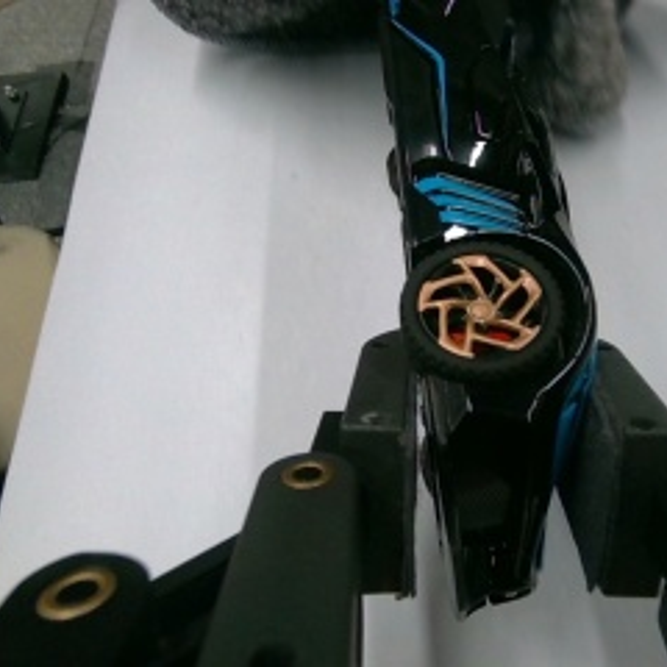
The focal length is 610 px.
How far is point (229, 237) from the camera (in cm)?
17.2
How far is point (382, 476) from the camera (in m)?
0.071
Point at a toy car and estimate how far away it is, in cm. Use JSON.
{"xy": [496, 298], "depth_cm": 7.0}
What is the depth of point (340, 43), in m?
0.217
